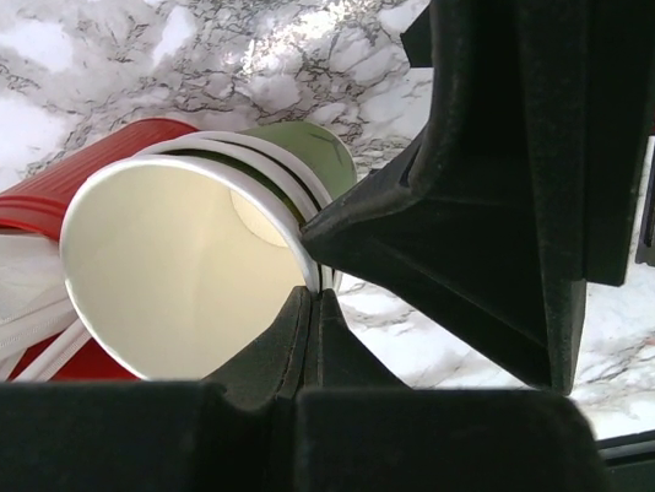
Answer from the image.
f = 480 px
Query: How far into the scene is the surface at (268, 336), counting from the camera in millimetres? Just the number.
Result: 102
Query: Is the distance from the camera to the surface at (377, 291) smaller than the distance from the camera to the surface at (253, 329)? Return a boolean.
Result: False
Query: Please report the distance between the lens and the surface at (491, 268). Report lengths in millimetres. Just the number.
Result: 99
Query: Depth reading at the surface at (183, 356) in millimetres? Just the number.
Result: 184
Query: Say the depth of the surface at (552, 275). Report lengths in millimetres. Just the number.
Result: 66
Query: How far is the surface at (570, 160) from where the picture was taken in millimetres? Just the number.
Result: 48
